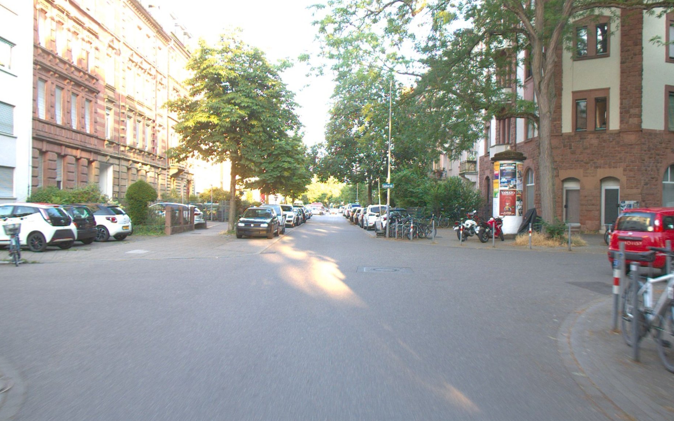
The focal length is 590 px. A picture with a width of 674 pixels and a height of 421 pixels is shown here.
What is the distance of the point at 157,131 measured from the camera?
50461 mm

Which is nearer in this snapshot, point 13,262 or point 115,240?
point 13,262

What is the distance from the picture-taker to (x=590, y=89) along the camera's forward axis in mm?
32061

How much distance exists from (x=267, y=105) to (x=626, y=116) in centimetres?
1893

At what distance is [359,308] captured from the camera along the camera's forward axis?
340 inches

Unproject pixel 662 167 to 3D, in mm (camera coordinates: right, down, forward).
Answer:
(17438, -2172, 31220)

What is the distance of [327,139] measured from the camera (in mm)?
59565

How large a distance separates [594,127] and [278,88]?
17269 mm

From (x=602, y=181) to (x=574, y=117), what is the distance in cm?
373

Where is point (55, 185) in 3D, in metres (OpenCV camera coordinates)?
(-14.06, -1.19, 29.67)

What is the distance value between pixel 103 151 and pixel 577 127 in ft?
94.8

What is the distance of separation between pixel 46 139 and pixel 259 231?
1228 cm

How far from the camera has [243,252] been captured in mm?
19976

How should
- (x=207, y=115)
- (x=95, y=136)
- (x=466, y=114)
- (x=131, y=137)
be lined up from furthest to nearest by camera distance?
(x=131, y=137) → (x=95, y=136) → (x=466, y=114) → (x=207, y=115)

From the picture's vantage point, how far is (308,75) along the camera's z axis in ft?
76.3

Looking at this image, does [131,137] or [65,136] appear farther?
[131,137]

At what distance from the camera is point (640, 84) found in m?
30.6

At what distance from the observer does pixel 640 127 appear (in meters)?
30.6

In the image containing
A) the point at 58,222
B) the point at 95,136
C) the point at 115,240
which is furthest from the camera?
the point at 95,136

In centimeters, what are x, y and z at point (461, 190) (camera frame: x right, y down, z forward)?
(926, -145, 4366)

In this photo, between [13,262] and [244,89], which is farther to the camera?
[244,89]

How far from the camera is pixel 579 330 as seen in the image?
7.53 m

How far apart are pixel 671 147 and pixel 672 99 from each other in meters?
2.53
